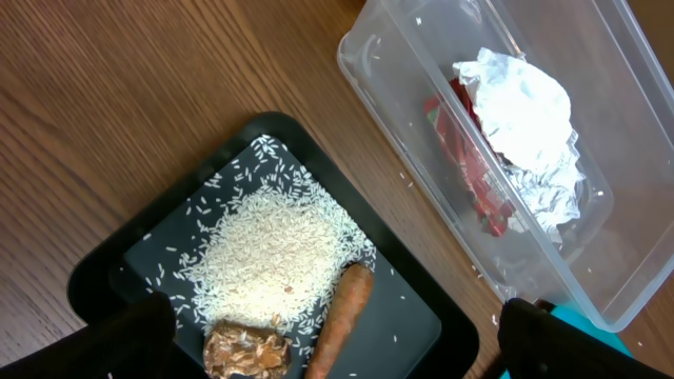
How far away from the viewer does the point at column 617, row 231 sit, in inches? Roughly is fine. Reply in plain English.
The point at column 617, row 231 sits about 13 inches away.
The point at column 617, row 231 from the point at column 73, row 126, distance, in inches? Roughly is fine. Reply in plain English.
I'd say 19 inches.
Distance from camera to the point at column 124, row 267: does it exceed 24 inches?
no
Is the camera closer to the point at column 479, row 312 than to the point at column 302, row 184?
no
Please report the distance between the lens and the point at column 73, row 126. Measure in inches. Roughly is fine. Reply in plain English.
It's roughly 10 inches from the lens.
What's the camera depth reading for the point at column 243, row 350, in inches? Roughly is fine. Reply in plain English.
10 inches.
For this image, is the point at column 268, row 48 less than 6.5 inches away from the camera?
no
